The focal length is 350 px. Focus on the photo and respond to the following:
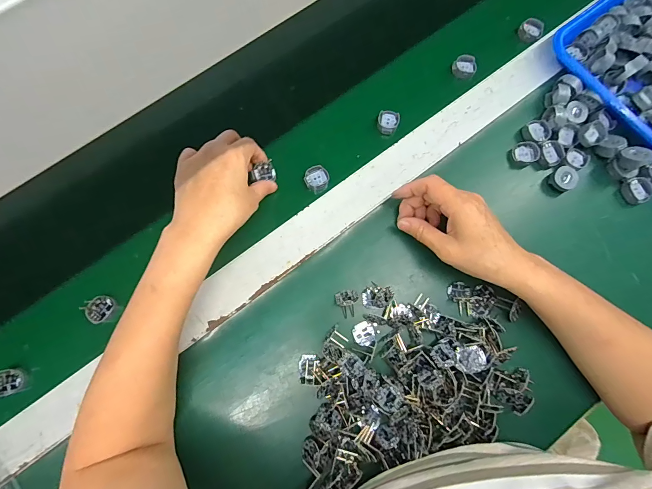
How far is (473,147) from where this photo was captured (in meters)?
0.41

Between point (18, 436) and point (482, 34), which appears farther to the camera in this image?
point (482, 34)

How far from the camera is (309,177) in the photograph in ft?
1.34

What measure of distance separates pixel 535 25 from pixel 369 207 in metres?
0.34

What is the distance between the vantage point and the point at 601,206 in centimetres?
40.2

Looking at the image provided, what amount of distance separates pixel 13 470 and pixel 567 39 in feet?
2.50

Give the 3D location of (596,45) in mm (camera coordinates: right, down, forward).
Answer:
(325, -240, 418)

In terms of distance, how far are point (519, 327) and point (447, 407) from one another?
4.52 inches

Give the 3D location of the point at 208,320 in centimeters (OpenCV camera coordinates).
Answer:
(-12.6, 8.0, 37.1)

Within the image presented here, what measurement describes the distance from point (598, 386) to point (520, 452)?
0.352 feet

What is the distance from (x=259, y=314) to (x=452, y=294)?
20.8 centimetres

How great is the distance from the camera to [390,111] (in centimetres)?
42.4

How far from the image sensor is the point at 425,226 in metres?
0.36

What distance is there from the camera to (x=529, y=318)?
0.37 metres

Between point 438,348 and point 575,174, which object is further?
point 575,174

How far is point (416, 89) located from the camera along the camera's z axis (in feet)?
1.43

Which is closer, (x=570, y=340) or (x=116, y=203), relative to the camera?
(x=570, y=340)

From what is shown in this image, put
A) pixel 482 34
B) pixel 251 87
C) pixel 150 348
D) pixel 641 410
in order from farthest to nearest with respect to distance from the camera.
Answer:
pixel 251 87, pixel 482 34, pixel 641 410, pixel 150 348

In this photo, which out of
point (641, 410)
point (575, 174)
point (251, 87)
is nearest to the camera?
point (641, 410)

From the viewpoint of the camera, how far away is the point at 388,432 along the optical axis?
1.136 feet

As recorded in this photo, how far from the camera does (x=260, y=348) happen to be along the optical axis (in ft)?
1.20

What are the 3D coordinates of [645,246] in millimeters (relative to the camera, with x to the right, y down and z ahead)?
(365, 2, 405)

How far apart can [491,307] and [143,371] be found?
341mm
